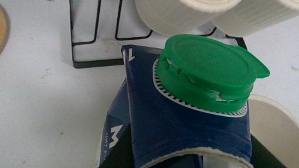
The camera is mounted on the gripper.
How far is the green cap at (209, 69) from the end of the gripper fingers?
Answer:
34mm.
